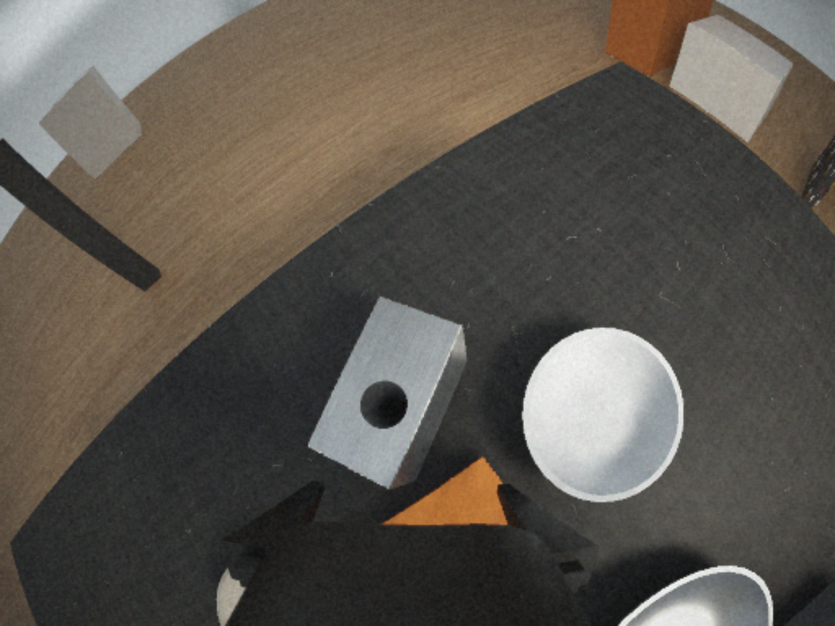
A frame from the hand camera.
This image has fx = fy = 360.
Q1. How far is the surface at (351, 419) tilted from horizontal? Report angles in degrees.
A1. 0°

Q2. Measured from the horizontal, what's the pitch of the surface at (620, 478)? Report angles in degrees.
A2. 56°

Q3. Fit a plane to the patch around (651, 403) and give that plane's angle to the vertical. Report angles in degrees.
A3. 41°

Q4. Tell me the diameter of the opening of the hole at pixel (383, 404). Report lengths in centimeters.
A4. 1.9 centimeters

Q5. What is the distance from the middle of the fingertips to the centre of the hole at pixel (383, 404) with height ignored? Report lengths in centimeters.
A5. 3.4 centimeters

